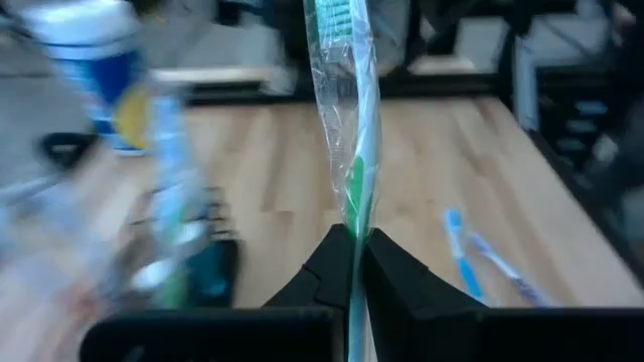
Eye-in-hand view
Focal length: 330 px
Input: What is the distance between the spot at [18, 134] and the spot at [260, 286], measured point to point? Measure in mm.
Output: 2770 mm
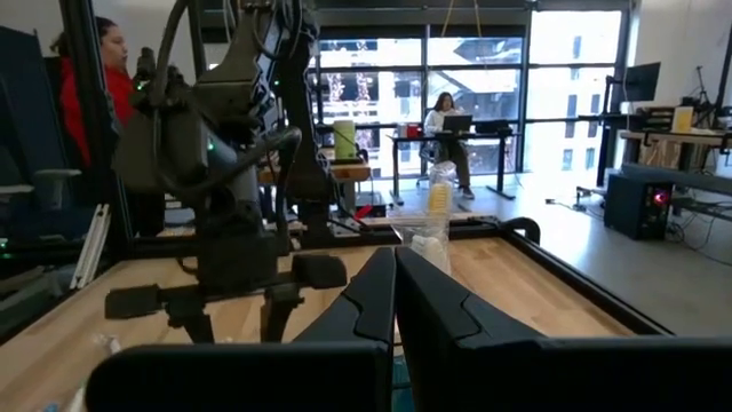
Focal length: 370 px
Input: What is the distance between the spot at [621, 276] and the spot at [85, 355], measured point to point? Measure in mm.
Output: 2704 mm
